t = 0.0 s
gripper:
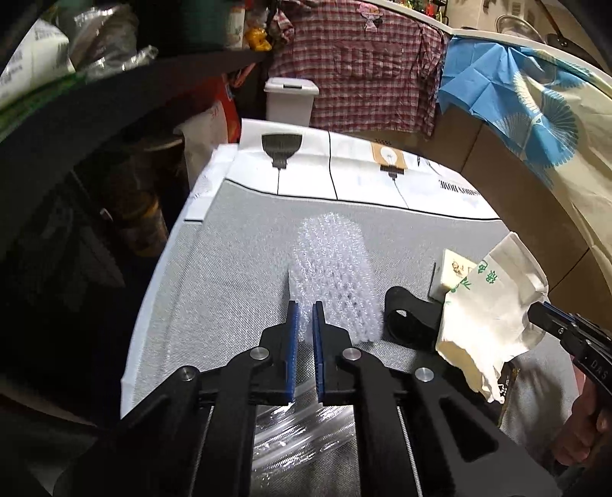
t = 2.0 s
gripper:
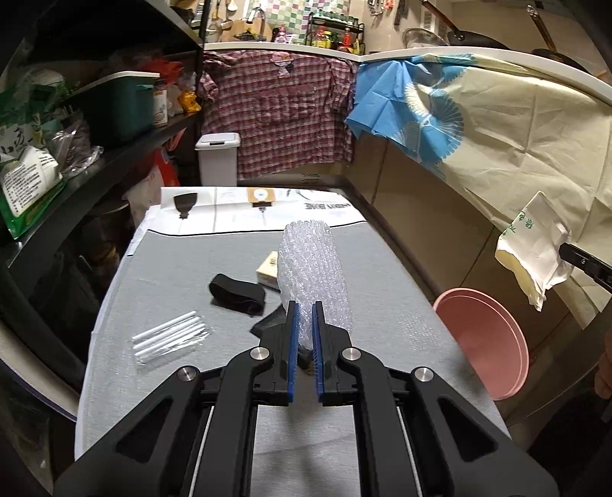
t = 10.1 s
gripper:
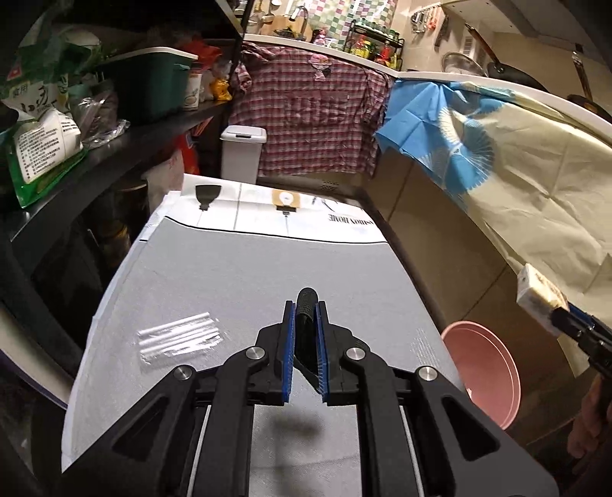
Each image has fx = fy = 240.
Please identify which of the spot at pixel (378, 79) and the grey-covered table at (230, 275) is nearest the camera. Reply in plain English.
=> The grey-covered table at (230, 275) is in front.
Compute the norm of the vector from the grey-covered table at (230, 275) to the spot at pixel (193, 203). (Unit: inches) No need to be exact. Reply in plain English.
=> roughly 8 in
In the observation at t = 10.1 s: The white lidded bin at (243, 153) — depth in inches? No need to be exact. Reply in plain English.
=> Roughly 36 in from the viewpoint.
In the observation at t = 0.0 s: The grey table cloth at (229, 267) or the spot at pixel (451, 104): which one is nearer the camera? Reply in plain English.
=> The grey table cloth at (229, 267) is nearer the lens.
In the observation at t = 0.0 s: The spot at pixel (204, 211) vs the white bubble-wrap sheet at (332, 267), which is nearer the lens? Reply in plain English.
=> That would be the white bubble-wrap sheet at (332, 267).
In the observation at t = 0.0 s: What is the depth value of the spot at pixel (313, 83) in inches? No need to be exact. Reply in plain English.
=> 33 in.
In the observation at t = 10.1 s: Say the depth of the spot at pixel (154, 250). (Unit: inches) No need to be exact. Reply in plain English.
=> The depth is 11 in.
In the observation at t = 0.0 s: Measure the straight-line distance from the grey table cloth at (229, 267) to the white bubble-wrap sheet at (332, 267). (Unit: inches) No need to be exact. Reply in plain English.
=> Somewhere around 3 in.
